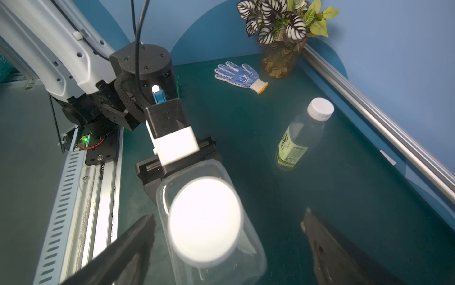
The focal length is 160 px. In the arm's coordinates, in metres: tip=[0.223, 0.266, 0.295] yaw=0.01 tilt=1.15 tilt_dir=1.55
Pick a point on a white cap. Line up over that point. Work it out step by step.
White cap: pixel (205, 223)
Where the gripper would land: (236, 226)
Error right in the image: about -0.018 m
Error up in the image: about -0.003 m
Image right, in the arm's axes = (cos(yaw), sin(yaw)) = (cos(0.01), sin(0.01)) = (1.000, 0.010)
Image up, in the arm's axes = (-sin(yaw), cos(yaw)) = (-0.010, 1.000)
Move = error right * image right + error up * image up = -0.018 * (1.000, 0.010) + (-0.003) * (-0.010, 1.000) = (-0.018, -0.003) m
Target = tip + move = (0.223, 0.266) + (-0.018, -0.003) = (0.205, 0.263) m
Distance to move = sqrt((-0.018)^2 + (-0.003)^2) = 0.018 m
Lined up before moving (within 0.02 m)? 0.018 < 0.02, so yes
